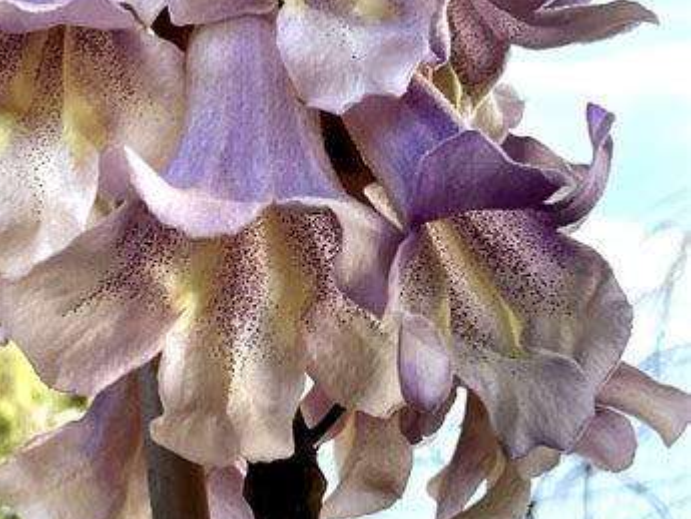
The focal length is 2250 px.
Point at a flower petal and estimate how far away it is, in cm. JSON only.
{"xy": [239, 343], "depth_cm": 29.7}
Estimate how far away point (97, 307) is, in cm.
29.2
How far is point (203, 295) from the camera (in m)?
0.300
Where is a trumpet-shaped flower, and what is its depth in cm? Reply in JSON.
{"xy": [221, 269], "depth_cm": 30.4}
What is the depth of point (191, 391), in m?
0.293
